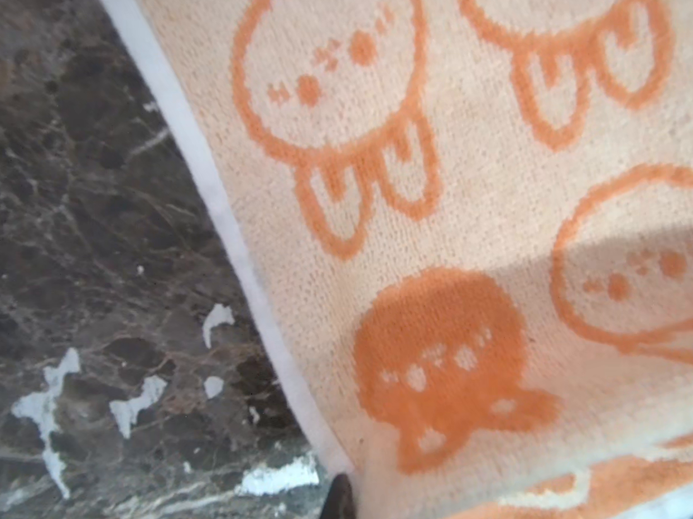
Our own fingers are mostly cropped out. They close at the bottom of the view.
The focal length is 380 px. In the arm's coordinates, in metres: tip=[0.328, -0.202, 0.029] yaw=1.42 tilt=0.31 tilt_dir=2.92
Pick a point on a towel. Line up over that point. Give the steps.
Towel: pixel (549, 172)
Spot straight below the gripper: (354, 470)
Gap right in the picture ≈ 0.049 m
Gap up in the picture ≈ 0.075 m
Picture right, in the arm's axes = (cos(yaw), sin(yaw)) = (cos(1.42), sin(1.42)) = (0.150, 0.989)
Picture up, in the arm's axes = (-sin(yaw), cos(yaw)) = (-0.989, 0.150)
Move = gap right × picture right + gap up × picture up = 0.049 × (0.150, 0.989) + 0.075 × (-0.989, 0.150) = (-0.067, 0.060) m
Target = tip + move = (0.328, -0.202) + (-0.067, 0.060) = (0.261, -0.142) m
Length of the move = √((-0.067)² + 0.060²) = 0.090 m
Lined up before the move (within 0.02 m)? 0.090 ≥ 0.02, so no
